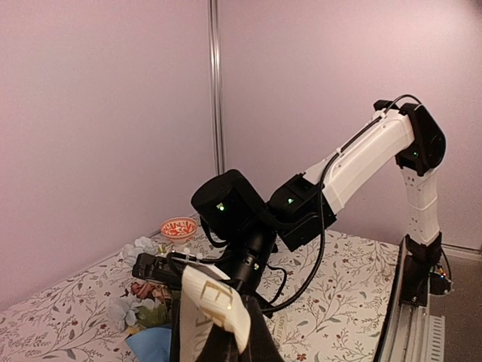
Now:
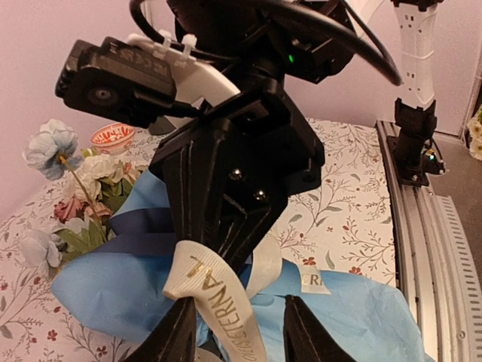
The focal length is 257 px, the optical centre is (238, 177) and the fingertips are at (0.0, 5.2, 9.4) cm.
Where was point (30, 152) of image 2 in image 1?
[128, 256]
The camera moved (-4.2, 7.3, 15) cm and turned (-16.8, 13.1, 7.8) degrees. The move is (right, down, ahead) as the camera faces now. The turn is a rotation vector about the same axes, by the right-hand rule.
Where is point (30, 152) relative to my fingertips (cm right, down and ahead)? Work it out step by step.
Same point in image 1: (128, 256)
Lens distortion: too large to triangulate
Depth ≈ 19.2 cm
Right of the camera ≈ -20.2 cm
Down from the camera ≈ -2.4 cm
From the fingertips = (right, down, depth) − fingertips = (-20.2, -2.4, 19.2) − (0.0, 5.2, 9.4) = (-20.2, -7.6, 9.8) cm
Between the fingers? no
